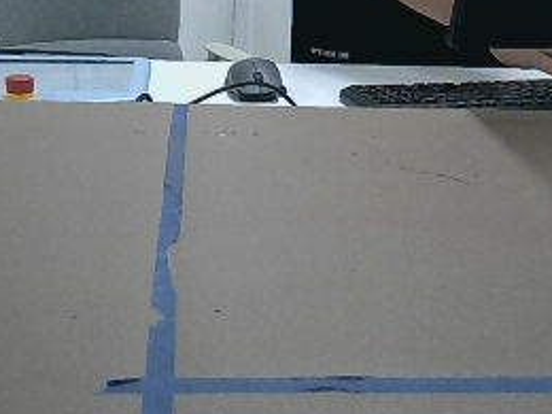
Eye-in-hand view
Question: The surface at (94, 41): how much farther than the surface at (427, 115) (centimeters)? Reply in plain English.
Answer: 146.7 centimetres.

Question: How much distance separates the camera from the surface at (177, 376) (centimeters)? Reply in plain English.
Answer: I'd say 33.1 centimetres.

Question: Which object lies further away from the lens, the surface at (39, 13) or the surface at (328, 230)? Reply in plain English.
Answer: It would be the surface at (39, 13).

